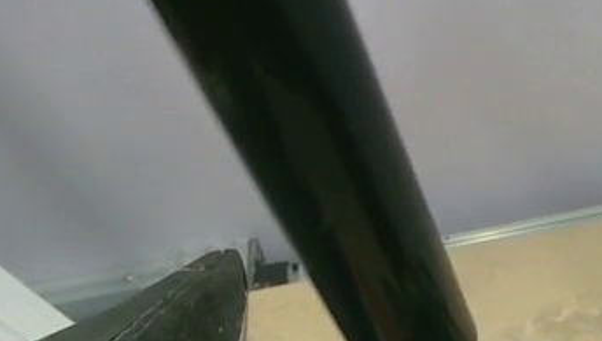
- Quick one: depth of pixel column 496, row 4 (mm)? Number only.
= 668
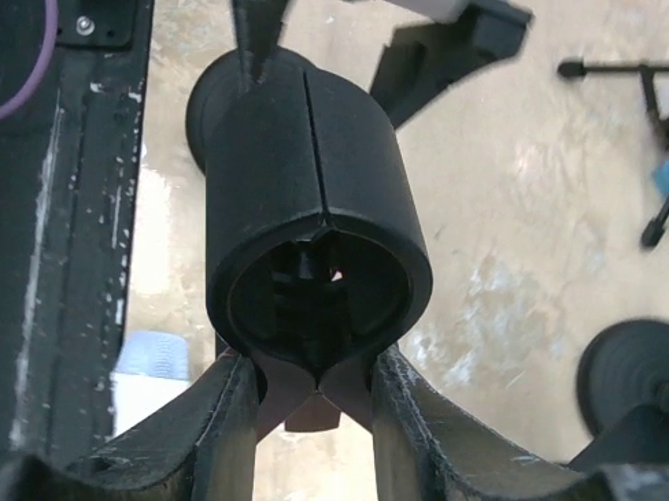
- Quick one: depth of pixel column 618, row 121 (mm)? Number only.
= 490
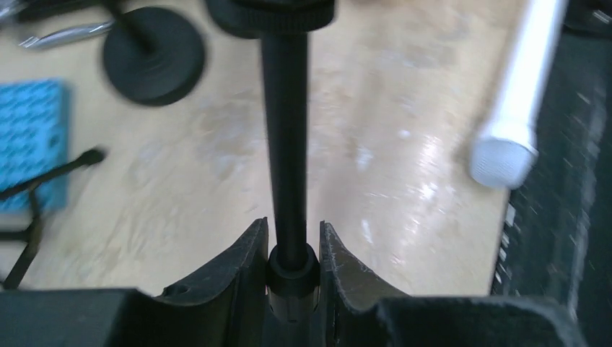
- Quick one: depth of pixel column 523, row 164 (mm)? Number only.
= 255
